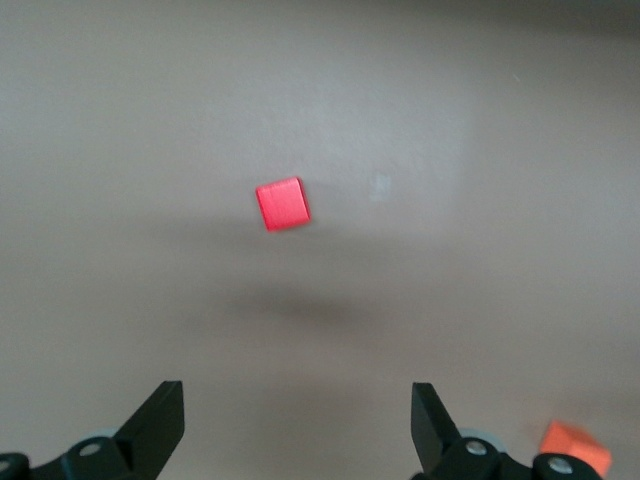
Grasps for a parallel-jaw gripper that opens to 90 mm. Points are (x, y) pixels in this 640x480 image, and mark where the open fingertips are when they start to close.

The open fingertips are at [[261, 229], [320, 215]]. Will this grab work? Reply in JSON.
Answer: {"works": true}

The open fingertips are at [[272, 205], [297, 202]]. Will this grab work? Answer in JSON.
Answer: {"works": false, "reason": "too_narrow"}

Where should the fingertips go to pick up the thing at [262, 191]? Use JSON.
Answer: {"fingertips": [[255, 212], [314, 194]]}

